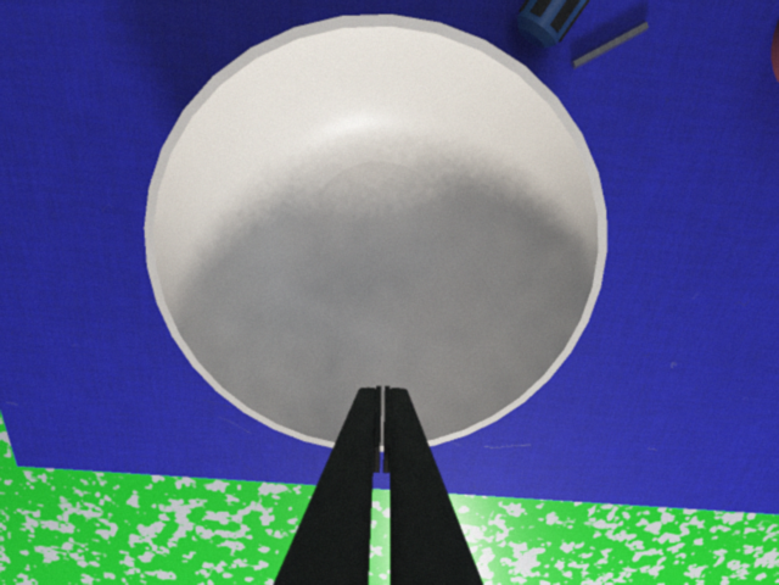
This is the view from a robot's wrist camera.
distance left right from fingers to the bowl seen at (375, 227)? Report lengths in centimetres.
0.5 cm to the left.

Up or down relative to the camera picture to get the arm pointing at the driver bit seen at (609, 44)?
Up.

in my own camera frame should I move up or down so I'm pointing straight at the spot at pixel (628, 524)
Down.

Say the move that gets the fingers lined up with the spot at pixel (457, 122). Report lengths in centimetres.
2.8 cm to the right, 5.4 cm up.

